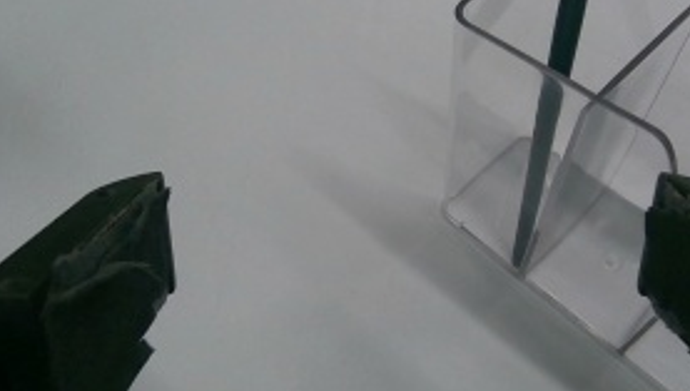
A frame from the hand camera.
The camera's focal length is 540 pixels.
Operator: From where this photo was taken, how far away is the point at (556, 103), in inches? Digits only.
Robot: 5.1
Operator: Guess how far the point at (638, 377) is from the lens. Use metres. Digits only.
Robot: 0.182
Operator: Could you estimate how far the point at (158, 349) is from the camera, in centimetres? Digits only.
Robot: 20.5
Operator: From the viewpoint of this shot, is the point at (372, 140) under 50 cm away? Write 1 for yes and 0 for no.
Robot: 1
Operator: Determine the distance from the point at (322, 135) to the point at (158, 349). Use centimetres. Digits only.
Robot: 11.5
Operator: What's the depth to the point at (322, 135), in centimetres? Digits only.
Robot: 25.4
